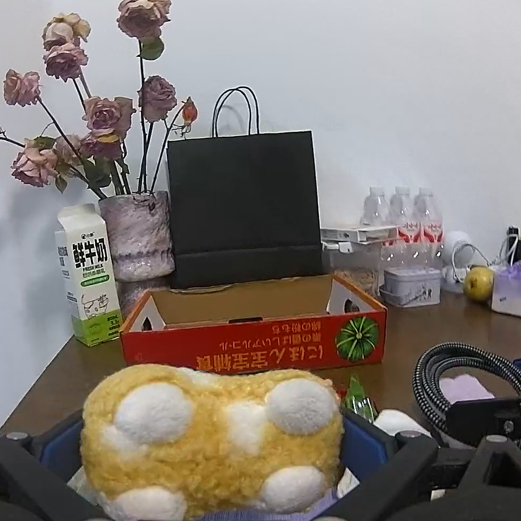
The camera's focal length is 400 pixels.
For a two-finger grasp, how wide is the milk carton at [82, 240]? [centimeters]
8 centimeters

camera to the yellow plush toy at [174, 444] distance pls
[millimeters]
110 millimeters

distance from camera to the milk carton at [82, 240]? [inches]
24 inches

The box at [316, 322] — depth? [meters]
0.46 meters

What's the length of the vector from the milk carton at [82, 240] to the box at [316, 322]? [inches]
15 inches

